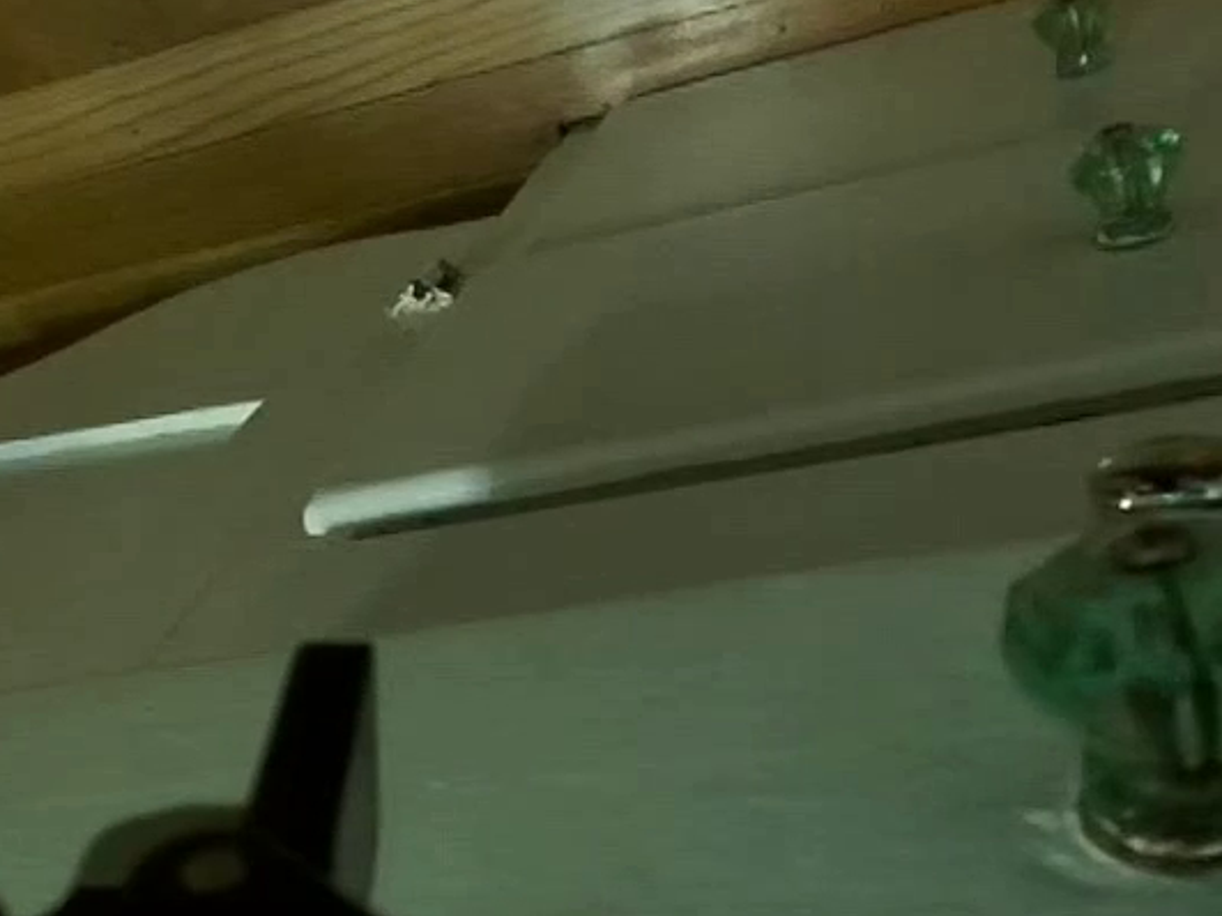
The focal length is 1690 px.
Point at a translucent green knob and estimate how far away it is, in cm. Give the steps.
Position in the image: (1128, 155)
Endpoints: (1115, 246), (1131, 125)
Apparent span = sqrt((1131 - 1115)^2 + (246 - 125)^2) = 122 px
Physical span ≈ 3.2 cm
Depth = focal length * physical span / apparent span = 1690 * 3.2 / 122 = 44.3 cm
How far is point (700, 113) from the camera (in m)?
0.76
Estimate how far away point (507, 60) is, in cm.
87.2
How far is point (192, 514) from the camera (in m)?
0.54
